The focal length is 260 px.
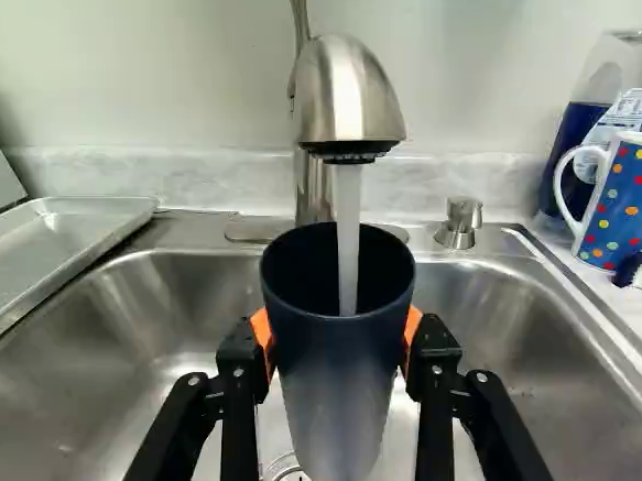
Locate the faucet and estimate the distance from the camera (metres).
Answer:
(349, 94), 0.111 metres

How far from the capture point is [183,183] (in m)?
0.450

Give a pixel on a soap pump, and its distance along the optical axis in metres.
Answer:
[457,222], 0.337 metres

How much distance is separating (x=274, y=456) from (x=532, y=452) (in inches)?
13.83

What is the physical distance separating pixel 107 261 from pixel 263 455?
0.320 metres

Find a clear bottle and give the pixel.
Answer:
(605, 115)

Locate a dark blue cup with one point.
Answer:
(341, 395)

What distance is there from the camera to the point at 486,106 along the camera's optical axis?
0.371 m

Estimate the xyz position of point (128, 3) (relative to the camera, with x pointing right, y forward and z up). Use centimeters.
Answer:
(-24.7, 35.7, 30.4)

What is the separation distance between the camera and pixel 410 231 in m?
0.383

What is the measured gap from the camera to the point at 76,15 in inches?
14.51

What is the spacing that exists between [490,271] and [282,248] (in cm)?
29.6

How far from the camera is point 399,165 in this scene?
0.402 metres

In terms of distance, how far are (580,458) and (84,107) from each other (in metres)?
0.757

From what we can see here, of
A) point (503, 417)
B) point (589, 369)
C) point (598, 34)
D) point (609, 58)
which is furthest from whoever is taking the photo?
point (598, 34)

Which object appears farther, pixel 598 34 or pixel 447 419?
pixel 598 34

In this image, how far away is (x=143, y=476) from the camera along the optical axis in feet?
0.268

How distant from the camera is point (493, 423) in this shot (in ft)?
0.303

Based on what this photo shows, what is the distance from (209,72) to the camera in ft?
1.280

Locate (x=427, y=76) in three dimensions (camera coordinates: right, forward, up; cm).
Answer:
(14.5, 36.3, 22.2)

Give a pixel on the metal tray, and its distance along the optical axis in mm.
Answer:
(54, 241), 391 mm

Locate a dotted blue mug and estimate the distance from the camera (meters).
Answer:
(632, 201), 0.252 meters

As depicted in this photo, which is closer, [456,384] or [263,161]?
[456,384]
